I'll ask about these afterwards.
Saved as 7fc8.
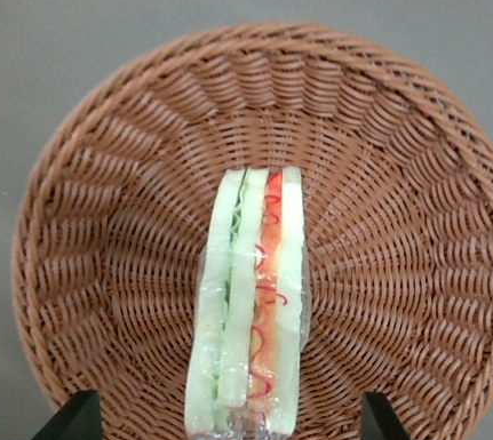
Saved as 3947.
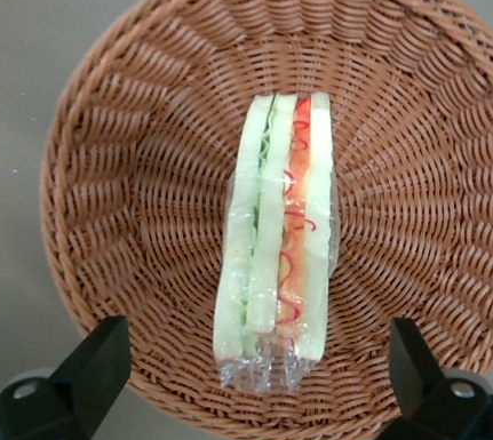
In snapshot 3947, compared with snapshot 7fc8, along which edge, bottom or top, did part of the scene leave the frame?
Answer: top
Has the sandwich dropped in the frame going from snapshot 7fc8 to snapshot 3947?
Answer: no
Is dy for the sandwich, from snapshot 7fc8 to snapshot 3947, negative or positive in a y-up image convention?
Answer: positive
